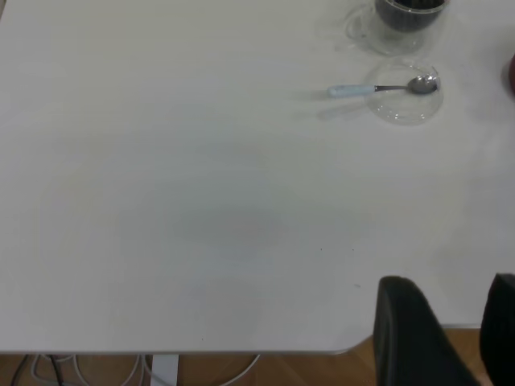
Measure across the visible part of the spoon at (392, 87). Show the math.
Real size ≈ 12.7 cm
Endpoints: (327, 93), (438, 83)
Size in pixels = √((438 - 327)² + (93 - 83)²) = 111 px
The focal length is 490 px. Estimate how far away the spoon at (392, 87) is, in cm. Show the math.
Depth = focal length · real size / size in pixels = 490 · 12.7 / 111 = 56.1 cm
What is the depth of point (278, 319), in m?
0.456
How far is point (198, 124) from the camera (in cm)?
54.3
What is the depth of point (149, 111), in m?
0.549
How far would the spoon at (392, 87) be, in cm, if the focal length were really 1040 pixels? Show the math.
Depth = focal length · real size / size in pixels = 1040 · 12.7 / 111 = 119.0 cm
